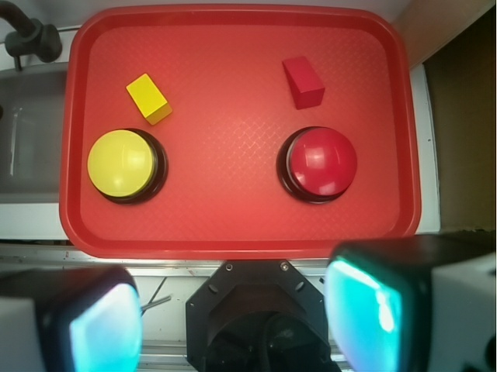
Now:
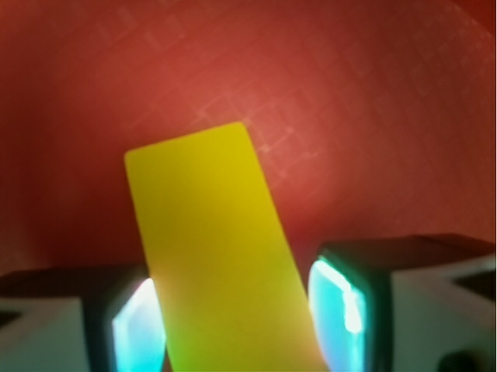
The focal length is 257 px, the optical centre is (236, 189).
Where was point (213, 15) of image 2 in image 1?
[157, 51]
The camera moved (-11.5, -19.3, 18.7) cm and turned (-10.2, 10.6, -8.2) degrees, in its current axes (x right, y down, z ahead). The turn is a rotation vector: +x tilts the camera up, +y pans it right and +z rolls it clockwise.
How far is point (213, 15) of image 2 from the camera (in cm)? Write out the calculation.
Same point in image 1: (157, 51)
Lens distortion: too large to triangulate
Depth: about 6.6 cm
